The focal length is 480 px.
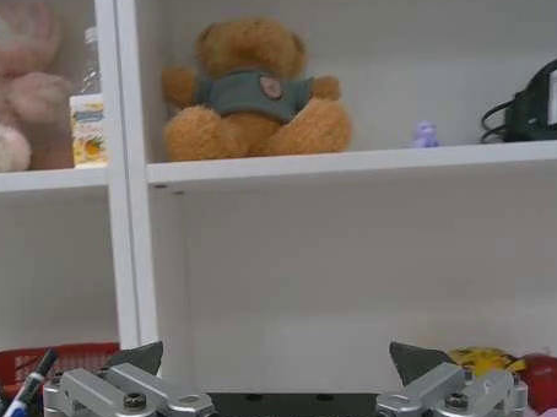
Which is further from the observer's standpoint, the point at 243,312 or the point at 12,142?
the point at 243,312

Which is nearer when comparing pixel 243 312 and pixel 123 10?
pixel 123 10

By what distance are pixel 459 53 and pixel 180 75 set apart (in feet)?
1.354

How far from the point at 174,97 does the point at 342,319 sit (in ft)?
1.301

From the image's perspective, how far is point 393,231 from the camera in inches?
28.57

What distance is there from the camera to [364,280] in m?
0.722

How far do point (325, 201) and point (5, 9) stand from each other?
0.500 m

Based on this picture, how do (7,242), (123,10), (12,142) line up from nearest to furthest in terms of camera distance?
(123,10) → (12,142) → (7,242)

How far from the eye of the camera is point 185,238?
2.324 ft

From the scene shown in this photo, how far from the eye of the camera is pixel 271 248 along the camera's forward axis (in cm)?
71.6

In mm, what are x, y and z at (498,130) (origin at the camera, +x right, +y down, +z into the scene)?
(291, -102, 658)

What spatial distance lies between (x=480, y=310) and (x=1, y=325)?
2.362 feet

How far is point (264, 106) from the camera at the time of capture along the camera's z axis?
23.06 inches

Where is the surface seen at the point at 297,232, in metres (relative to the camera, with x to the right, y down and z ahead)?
(0.028, 0.036, 0.718)

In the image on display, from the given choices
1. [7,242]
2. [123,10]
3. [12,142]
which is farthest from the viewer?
[7,242]

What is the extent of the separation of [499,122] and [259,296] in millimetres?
434

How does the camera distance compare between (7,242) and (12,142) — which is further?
(7,242)

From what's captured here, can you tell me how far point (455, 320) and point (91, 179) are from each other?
0.558m

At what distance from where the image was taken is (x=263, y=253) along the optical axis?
715 millimetres

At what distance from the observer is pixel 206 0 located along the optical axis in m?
0.713

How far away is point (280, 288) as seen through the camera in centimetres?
71.5

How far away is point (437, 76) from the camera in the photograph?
2.405 feet

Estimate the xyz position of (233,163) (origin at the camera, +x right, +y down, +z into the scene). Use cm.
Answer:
(-4.4, -4.3, 47.4)
